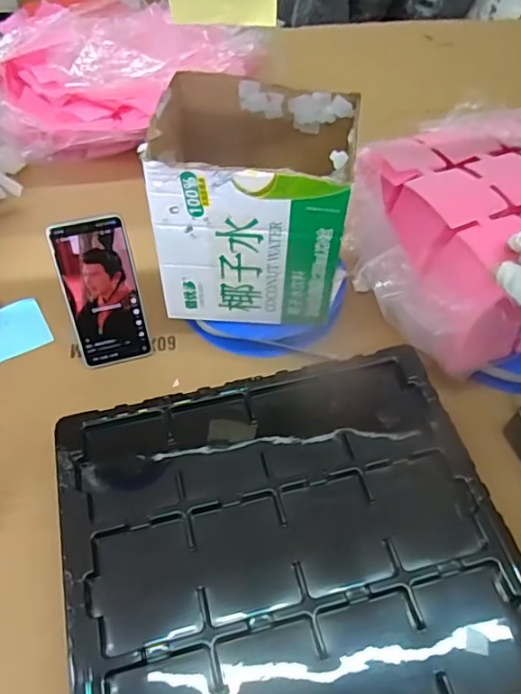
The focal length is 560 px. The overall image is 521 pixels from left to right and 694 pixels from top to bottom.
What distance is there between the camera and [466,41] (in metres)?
1.116

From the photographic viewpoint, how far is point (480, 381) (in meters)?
0.629

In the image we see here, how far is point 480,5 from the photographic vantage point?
226.0 centimetres

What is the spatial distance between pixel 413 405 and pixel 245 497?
0.626 ft

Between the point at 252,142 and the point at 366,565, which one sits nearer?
the point at 366,565

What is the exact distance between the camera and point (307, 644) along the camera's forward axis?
438mm

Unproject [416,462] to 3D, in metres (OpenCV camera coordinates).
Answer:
(0.147, 0.109, 0.525)

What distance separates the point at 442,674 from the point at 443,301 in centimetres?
32.2

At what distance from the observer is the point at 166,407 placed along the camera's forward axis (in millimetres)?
552

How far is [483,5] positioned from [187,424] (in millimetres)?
2433

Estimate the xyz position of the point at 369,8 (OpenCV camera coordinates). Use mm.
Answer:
(428, -1333, 2194)

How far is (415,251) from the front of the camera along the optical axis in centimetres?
63.8

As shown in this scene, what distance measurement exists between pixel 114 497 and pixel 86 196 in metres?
0.506

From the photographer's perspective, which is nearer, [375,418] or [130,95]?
[375,418]

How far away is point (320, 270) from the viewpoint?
564 millimetres

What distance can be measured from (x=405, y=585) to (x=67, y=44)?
0.875 metres

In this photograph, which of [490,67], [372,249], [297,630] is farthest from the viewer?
[490,67]

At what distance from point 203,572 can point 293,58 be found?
0.894 meters

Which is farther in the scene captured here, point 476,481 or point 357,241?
point 357,241

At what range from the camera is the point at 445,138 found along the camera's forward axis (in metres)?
0.699

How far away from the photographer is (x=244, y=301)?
0.612 m

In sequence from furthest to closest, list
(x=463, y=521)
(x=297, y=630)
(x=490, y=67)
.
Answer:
1. (x=490, y=67)
2. (x=463, y=521)
3. (x=297, y=630)

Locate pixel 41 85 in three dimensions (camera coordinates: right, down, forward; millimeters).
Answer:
(-331, -395, 840)
